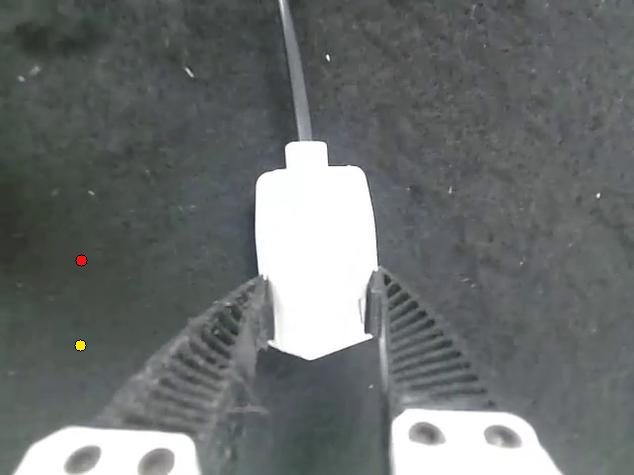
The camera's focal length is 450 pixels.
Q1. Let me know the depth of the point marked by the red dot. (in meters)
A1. 0.13 metres

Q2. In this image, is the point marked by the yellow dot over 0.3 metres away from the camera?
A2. no

